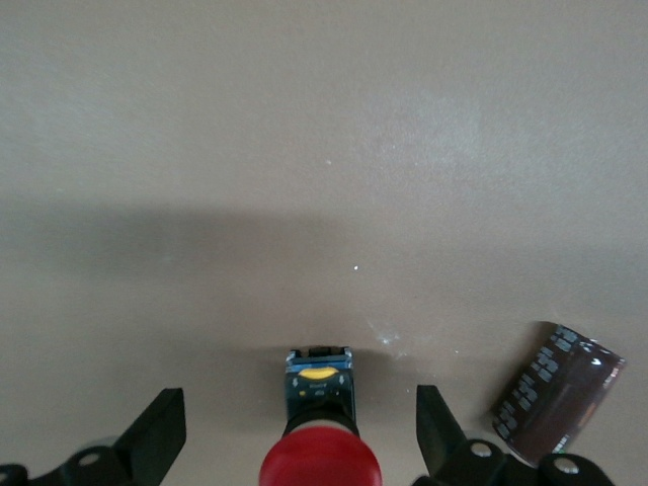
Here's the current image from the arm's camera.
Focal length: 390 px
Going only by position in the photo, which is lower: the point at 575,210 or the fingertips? In the photo, the fingertips appear lower than the point at 575,210.
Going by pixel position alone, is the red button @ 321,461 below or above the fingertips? In the shot, the red button @ 321,461 is below the fingertips.
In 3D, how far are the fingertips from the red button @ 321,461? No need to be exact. The gap is 5cm.
